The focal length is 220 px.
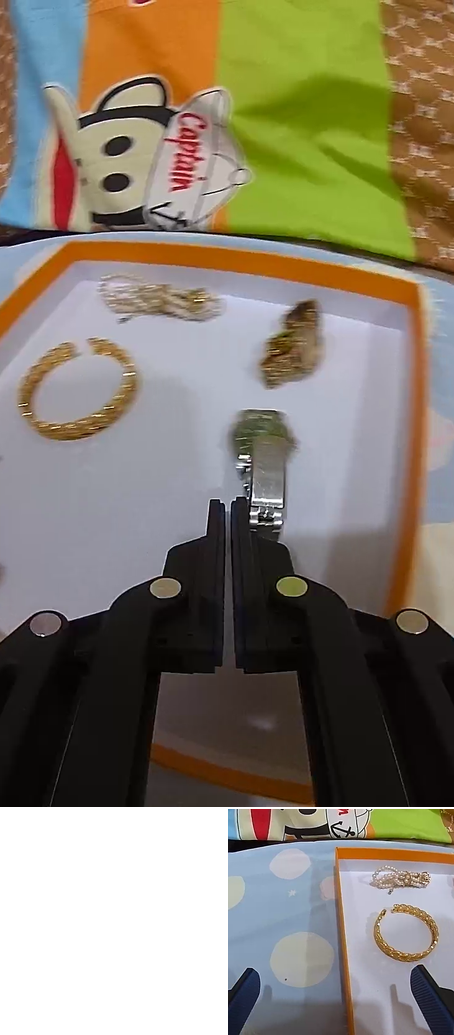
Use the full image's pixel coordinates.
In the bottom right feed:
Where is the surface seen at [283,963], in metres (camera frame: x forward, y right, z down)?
(0.164, -0.045, 0.033)

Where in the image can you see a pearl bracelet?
[399, 880]

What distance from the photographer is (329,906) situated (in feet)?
0.662

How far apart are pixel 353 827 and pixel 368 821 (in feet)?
0.104

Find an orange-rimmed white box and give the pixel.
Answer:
[343, 926]

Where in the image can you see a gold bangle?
(406,932)

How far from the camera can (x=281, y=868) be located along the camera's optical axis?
0.230 metres

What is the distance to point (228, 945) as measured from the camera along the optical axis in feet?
0.555

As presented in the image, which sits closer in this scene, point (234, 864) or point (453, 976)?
point (453, 976)

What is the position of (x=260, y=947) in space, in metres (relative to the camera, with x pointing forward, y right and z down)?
(0.171, -0.066, 0.022)

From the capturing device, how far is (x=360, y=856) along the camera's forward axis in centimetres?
22.1

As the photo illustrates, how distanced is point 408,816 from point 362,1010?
12.73 inches

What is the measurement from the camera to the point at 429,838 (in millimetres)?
333

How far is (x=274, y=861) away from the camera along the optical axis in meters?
0.238

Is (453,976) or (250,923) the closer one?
(453,976)

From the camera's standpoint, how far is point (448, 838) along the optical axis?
33.9 cm

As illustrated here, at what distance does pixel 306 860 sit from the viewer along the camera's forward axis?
24.0 centimetres

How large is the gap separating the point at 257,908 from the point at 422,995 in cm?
16.1

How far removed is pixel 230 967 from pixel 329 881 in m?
0.128

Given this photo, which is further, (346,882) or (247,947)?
(346,882)
